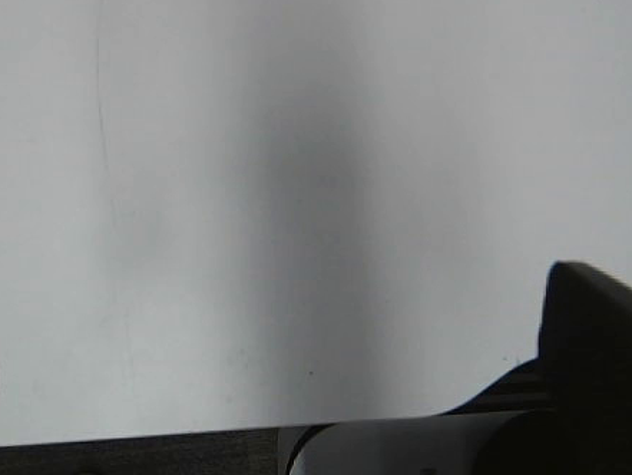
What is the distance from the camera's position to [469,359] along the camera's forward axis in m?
0.321

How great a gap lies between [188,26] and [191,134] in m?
0.047

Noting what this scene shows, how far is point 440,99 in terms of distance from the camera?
1.028 ft

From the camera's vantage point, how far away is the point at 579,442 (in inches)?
4.64

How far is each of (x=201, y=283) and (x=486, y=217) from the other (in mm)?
128

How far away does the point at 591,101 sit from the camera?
1.060 ft

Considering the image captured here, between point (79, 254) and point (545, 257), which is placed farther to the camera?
point (545, 257)

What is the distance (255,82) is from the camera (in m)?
0.302

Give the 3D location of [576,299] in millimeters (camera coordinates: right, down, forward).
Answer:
(40, 9, 114)

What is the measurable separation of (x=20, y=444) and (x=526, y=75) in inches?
10.52

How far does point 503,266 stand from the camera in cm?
32.1

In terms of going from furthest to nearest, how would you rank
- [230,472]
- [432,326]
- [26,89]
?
[230,472] > [432,326] > [26,89]

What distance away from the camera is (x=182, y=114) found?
29.8 centimetres

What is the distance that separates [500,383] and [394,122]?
0.124 meters

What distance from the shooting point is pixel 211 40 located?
11.73 inches

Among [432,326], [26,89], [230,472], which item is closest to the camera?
[26,89]

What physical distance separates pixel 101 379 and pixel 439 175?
0.169 meters

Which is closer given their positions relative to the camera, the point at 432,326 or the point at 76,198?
the point at 76,198

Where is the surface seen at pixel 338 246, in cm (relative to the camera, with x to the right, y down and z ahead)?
(1.0, 0.4, 31.0)

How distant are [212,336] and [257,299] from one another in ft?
0.080

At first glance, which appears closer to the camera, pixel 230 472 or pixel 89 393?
pixel 89 393

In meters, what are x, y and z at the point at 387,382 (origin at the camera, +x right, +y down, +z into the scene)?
(0.030, 0.062, 0.316)

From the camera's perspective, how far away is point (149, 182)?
0.297 m
